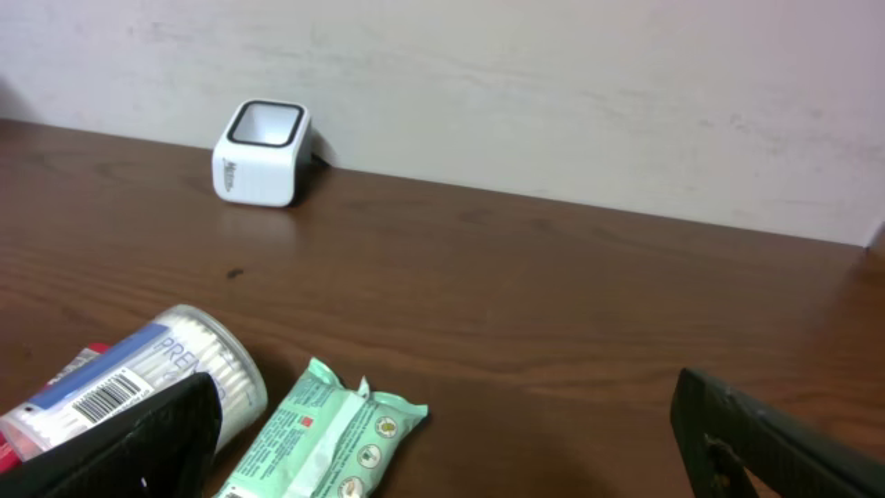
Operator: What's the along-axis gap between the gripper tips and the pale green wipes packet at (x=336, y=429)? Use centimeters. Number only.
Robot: 10.4
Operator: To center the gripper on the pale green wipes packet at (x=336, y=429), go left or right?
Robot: left
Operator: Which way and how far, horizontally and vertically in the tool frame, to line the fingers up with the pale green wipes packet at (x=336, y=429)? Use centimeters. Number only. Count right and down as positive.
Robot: -5.5, 11.6
